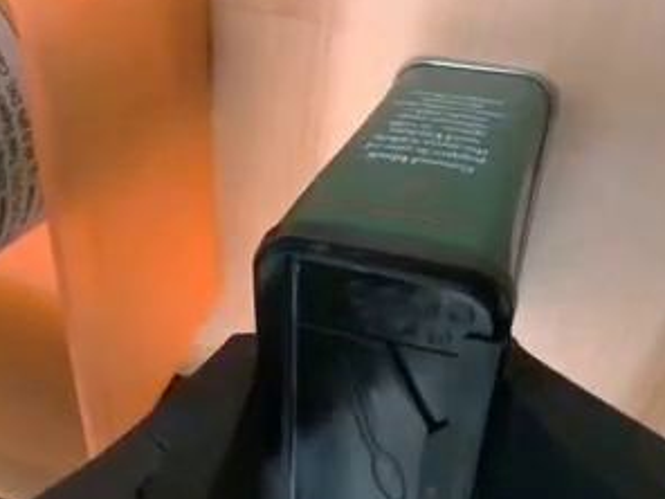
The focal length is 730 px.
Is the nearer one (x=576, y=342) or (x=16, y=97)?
(x=16, y=97)

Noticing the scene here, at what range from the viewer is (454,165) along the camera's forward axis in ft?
0.34

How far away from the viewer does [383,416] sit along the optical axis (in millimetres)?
91

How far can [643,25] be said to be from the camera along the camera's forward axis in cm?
13.2

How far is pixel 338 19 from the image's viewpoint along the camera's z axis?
0.492 ft

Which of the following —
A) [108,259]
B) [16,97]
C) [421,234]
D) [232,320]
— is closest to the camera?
[421,234]

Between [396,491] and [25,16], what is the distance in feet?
0.28

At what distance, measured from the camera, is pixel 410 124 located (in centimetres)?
11.6

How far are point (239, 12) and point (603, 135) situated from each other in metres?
0.08

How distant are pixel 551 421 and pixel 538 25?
0.09 metres

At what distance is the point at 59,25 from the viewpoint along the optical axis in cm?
11.1

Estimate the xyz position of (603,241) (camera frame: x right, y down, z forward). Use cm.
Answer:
(5.6, -0.2, 15.4)

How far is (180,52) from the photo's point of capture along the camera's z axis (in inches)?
5.85

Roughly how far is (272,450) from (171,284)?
7.4 cm

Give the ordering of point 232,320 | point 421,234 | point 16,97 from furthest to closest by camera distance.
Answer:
point 232,320
point 16,97
point 421,234

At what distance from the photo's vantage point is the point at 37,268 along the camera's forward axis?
0.708 feet

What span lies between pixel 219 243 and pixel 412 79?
72 millimetres

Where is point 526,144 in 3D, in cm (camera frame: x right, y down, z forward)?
(3.0, -1.6, 11.5)

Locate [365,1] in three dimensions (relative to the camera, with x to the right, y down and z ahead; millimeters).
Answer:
(6, -50, 147)

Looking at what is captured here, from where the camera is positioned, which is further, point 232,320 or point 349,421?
point 232,320

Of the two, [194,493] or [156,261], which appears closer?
[194,493]

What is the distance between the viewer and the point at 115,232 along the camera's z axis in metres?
0.13

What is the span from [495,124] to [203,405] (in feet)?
0.22
